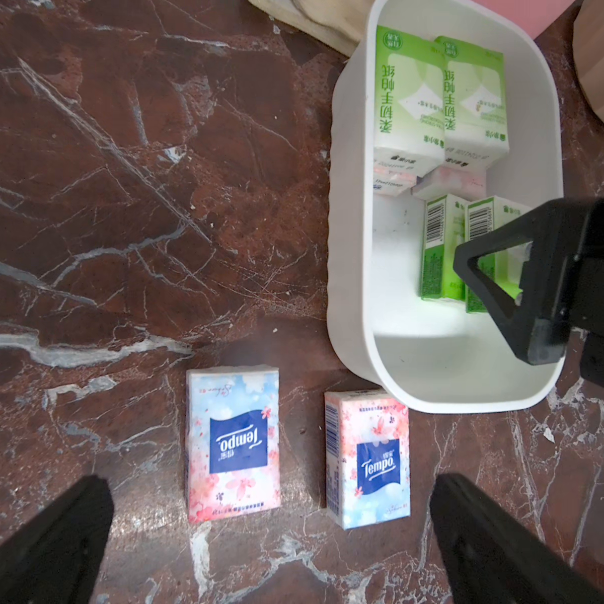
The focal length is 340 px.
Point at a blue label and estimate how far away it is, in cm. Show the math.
Position in the image: (240, 435)
Opposite edges: (210, 445), (266, 437)
Apparent size = sqrt((266 - 210)^2 + (445 - 437)^2) = 57 px
Real size ≈ 3.1 cm
Depth = focal length * real size / apparent size = 340 * 3.1 / 57 = 18.5 cm
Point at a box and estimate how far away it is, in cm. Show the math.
Position in the image: (233, 395)
Opposite edges: (186, 445), (278, 443)
Apparent size = sqrt((278 - 186)^2 + (445 - 443)^2) = 92 px
Real size ≈ 5.1 cm
Depth = focal length * real size / apparent size = 340 * 5.1 / 92 = 18.8 cm
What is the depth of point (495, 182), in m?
0.277
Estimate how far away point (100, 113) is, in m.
0.200
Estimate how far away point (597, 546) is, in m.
0.323
